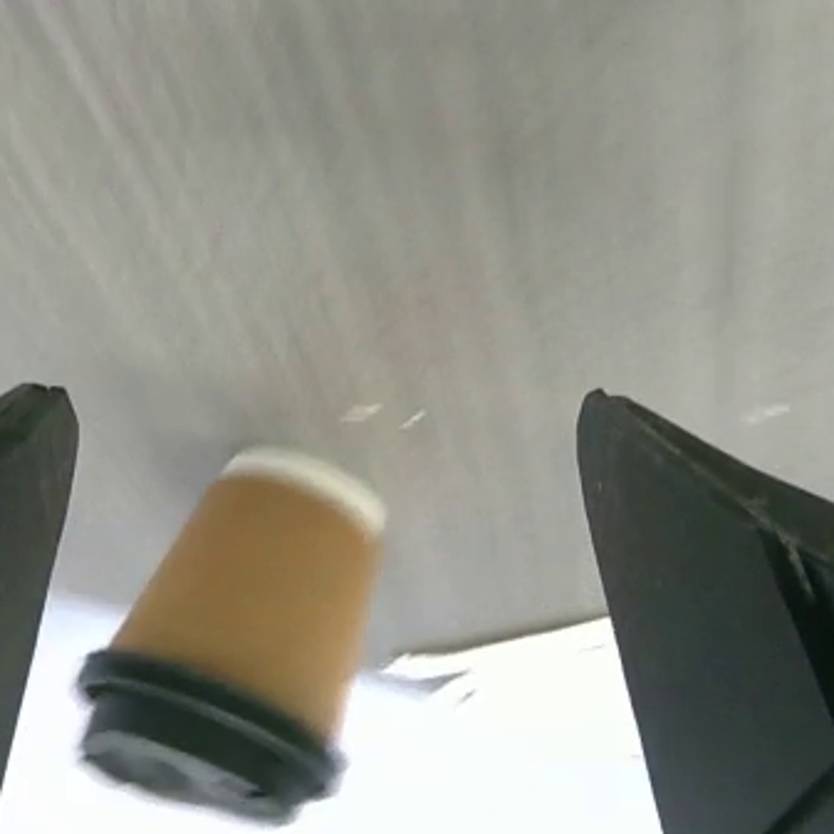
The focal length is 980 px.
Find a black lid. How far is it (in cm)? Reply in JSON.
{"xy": [176, 733], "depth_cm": 27.5}
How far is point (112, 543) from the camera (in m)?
0.469
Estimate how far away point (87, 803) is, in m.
0.554
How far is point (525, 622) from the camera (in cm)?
38.4
